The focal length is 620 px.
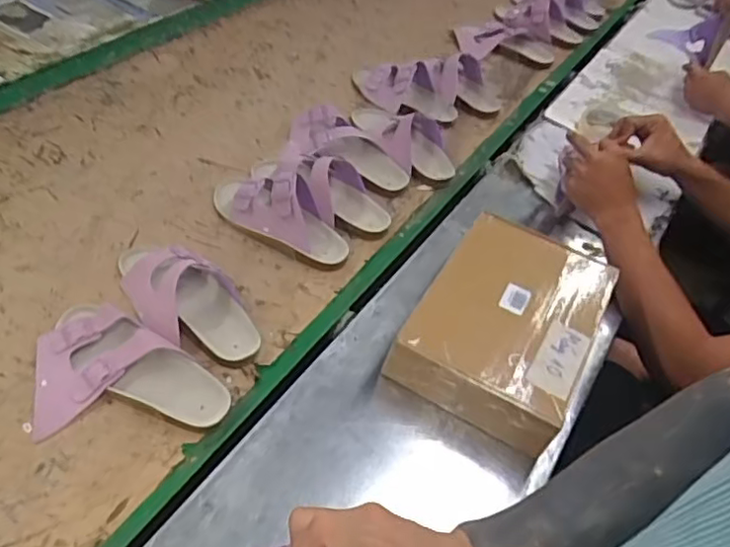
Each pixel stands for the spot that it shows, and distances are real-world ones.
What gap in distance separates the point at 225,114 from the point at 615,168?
66.9 centimetres

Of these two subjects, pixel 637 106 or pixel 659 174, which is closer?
pixel 659 174

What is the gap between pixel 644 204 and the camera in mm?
1212

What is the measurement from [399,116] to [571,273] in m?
0.472

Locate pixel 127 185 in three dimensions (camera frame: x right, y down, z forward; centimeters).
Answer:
(-37.4, -14.0, 94.3)

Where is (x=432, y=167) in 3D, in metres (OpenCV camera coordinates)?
(0.112, -0.184, 1.111)

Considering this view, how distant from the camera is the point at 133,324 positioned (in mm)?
734

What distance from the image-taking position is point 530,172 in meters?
1.160

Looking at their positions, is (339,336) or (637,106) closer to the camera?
(339,336)

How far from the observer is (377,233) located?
0.975 m

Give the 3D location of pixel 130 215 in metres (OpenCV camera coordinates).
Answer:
(-0.354, -0.087, 0.902)

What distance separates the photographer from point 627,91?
4.803ft

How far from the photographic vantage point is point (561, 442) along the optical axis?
29.84 inches

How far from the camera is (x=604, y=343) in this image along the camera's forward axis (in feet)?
2.984

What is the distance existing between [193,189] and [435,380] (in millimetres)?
498

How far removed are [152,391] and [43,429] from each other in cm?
12.5

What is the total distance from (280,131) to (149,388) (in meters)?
0.622

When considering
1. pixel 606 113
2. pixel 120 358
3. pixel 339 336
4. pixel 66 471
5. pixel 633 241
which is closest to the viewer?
pixel 66 471

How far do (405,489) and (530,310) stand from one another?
27.8 centimetres

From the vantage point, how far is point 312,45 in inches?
55.03

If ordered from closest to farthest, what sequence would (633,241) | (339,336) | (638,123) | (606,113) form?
(339,336) < (633,241) < (638,123) < (606,113)

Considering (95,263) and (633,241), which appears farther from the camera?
(633,241)

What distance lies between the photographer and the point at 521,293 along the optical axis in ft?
2.734
